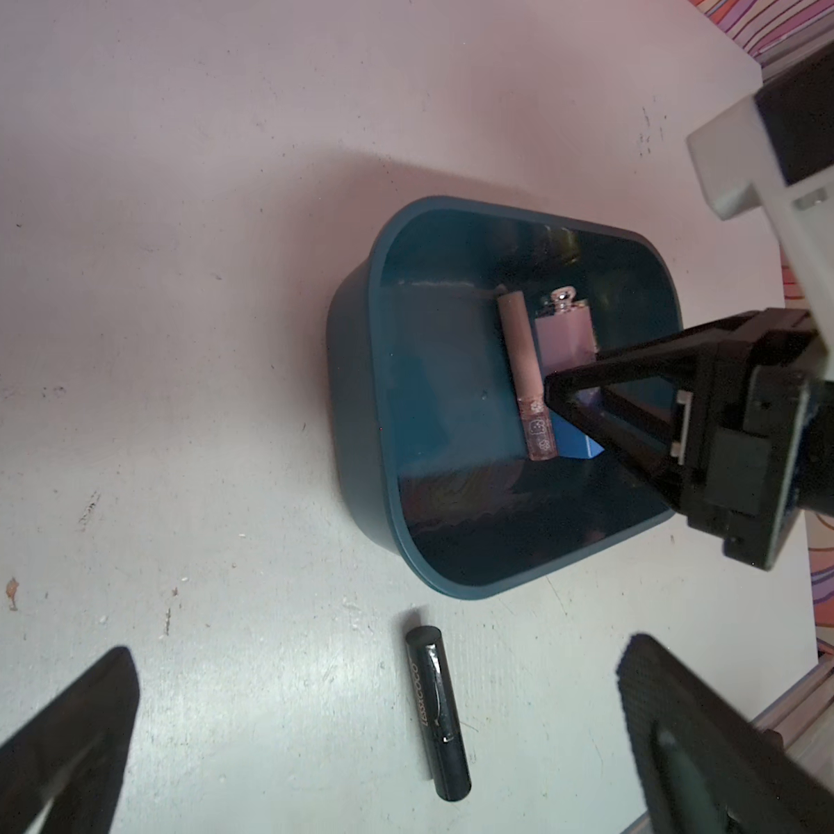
- how far in front of the tool tip is the black lipstick at pixel [437, 723], along the approach
(in metres)
- 0.087 m.
- Say the move that gets the fingers lined up with the black lipstick at pixel [437, 723]. (in metres)
- Right 0.040 m / down 0.160 m.
